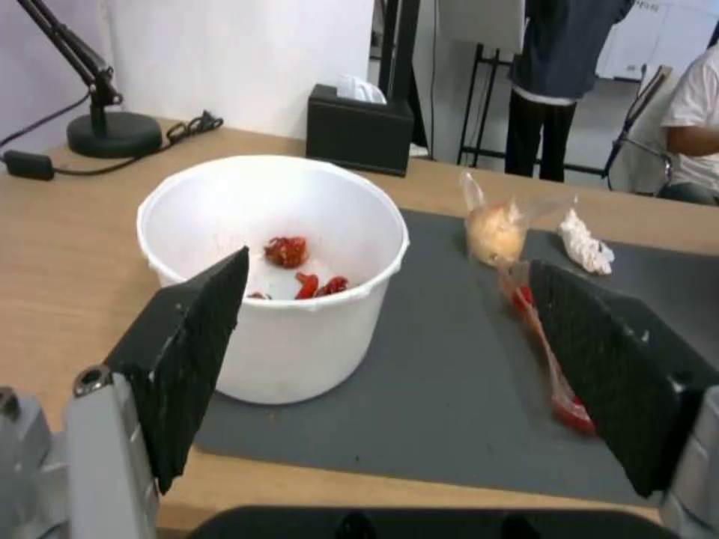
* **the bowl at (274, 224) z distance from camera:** 44.4 centimetres.
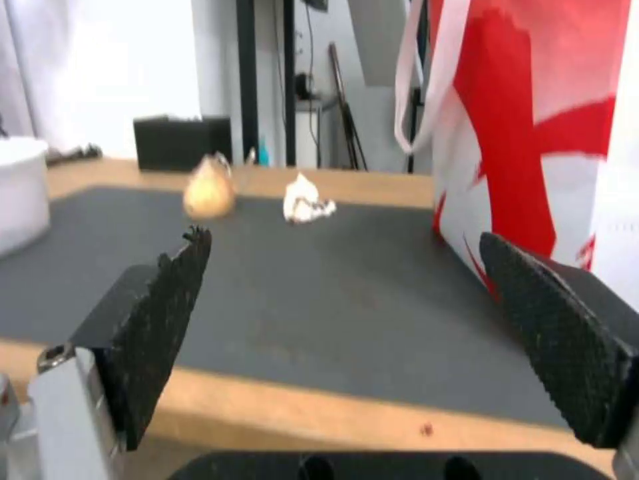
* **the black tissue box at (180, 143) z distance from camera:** 78.3 centimetres.
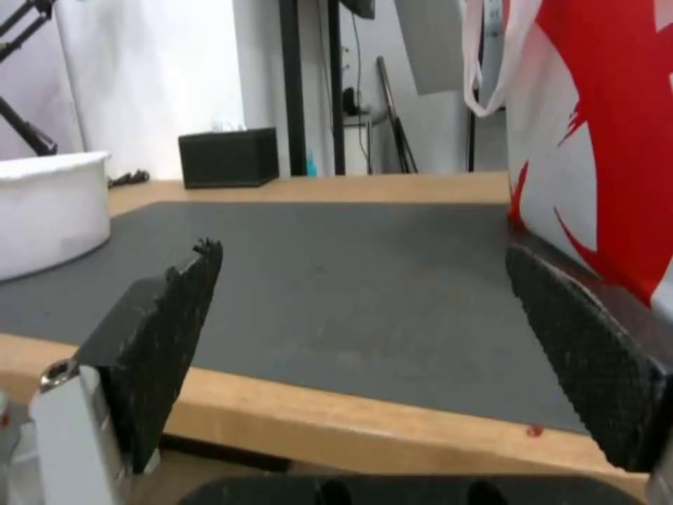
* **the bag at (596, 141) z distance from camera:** 24.5 centimetres.
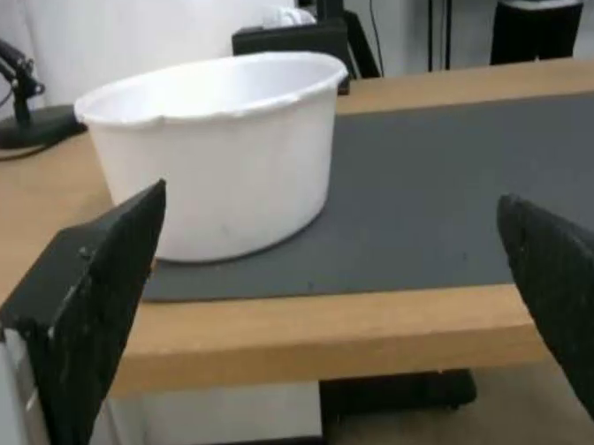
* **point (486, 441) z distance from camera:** 116.2 centimetres.
